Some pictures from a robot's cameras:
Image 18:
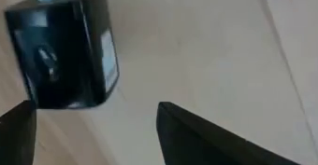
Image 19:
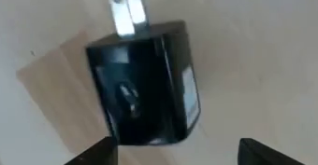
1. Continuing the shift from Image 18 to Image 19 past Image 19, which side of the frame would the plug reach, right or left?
Right.
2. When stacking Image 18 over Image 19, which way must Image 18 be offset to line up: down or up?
Down.
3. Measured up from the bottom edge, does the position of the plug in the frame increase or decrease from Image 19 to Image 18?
Increase.
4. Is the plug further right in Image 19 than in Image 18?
Yes.
